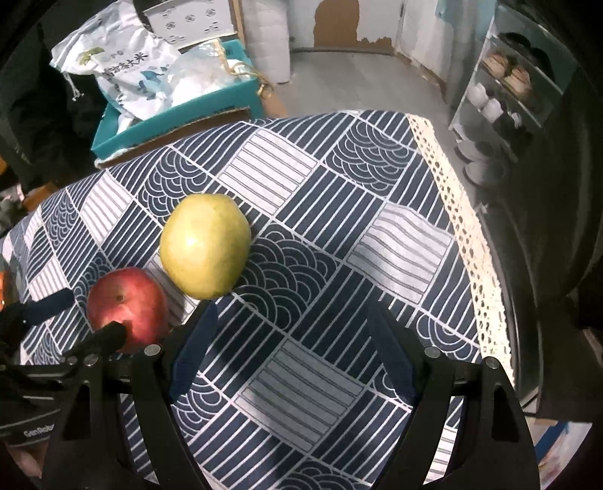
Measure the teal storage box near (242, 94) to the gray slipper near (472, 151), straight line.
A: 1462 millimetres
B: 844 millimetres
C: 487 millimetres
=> B
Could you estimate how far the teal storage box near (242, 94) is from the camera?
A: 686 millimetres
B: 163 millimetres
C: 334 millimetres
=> C
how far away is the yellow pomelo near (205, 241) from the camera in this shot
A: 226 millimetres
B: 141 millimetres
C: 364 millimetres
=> B
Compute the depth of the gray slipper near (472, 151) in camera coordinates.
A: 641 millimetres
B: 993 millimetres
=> A
